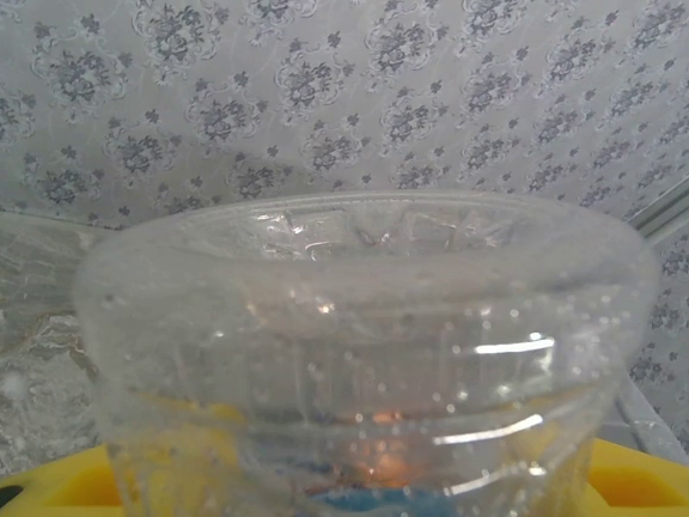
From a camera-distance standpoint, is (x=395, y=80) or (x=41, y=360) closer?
(x=41, y=360)

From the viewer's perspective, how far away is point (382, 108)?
46.7 centimetres

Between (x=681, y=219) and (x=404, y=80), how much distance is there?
53.0 cm

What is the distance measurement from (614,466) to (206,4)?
394mm

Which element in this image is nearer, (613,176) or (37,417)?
(37,417)

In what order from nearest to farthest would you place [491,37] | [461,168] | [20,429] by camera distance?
[20,429] < [491,37] < [461,168]

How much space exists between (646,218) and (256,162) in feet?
2.006

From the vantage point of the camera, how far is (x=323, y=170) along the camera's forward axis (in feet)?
1.696

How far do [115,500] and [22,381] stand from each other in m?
0.391

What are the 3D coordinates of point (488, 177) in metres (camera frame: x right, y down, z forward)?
(0.180, -0.101, 0.583)

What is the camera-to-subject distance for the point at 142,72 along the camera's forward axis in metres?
0.390

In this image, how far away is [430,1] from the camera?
1.277 feet

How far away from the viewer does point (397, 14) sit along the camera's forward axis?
39.3cm

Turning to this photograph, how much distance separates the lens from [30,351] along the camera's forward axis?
0.393 m

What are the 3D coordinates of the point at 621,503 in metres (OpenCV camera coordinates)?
(0.038, 0.034, 0.063)

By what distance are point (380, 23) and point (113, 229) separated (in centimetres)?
34.2

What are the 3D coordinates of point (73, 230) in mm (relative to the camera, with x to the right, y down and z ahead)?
(-273, -28, 479)

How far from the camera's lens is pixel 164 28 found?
0.366 meters

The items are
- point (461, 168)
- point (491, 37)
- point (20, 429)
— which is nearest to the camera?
point (20, 429)

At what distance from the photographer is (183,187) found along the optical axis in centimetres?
49.6

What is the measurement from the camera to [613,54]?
469 millimetres

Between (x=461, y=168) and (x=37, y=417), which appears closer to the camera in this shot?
(x=37, y=417)

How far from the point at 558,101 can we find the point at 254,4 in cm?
33.4
